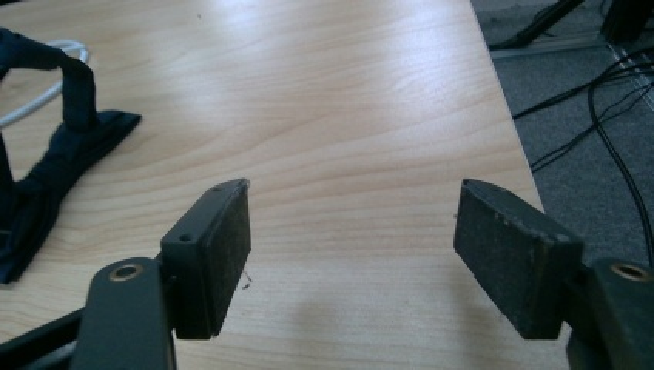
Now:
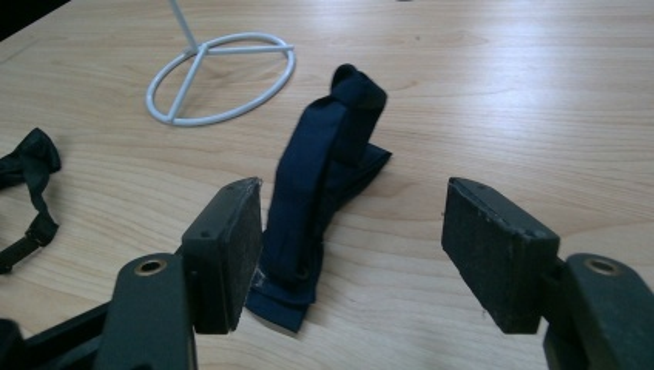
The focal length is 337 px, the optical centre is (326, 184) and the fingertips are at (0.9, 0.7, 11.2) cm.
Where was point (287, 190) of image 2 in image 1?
out of view
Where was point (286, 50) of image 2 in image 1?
[79, 49]
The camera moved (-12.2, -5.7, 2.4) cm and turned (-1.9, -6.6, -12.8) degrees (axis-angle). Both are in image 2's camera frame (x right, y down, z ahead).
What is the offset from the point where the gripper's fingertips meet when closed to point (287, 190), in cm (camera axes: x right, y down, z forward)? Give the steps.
Same point in image 1: out of view, so can't triangulate
Depth ≈ 13.6 cm
Right of the camera = (x − centre x) × depth ÷ focal length = (287 − 326) × 13.6 ÷ 337 = -1.6 cm
Down from the camera = (y − centre y) × depth ÷ focal length = (190 − 184) × 13.6 ÷ 337 = 0.2 cm
From the fingertips = (right, down, depth) − fingertips = (-1.6, 0.2, 13.6) − (0.9, 0.7, 11.2) = (-2.5, -0.5, 2.4) cm
Between the fingers? no
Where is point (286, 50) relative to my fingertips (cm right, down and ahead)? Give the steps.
Same point in image 1: (79, 49)
Lens distortion: small
Corrected for the turn = (79, 49) rotated by (1.9, 6.6, 12.8) degrees = (165, 1)
Shift in x = 165 − 286 = -121 px
Pixels from centre = 165 − 326 = -161 px
Depth = (focal length × move right − pixels from centre × move ahead) ÷ shift = (337 × (-12.2) − (-161) × 2.4) ÷ (-121) = (-4111.4 − (-386.4)) ÷ (-121) = -3725 ÷ (-121) = 30.8 cm
Right of the camera ≈ -3.7 cm
Down from the camera ≈ -12.4 cm
From the fingertips = (right, down, depth) − fingertips = (-3.7, -12.4, 30.8) − (0.9, 0.7, 11.2) = (-4.6, -13.1, 19.6) cm
Between the fingers? no
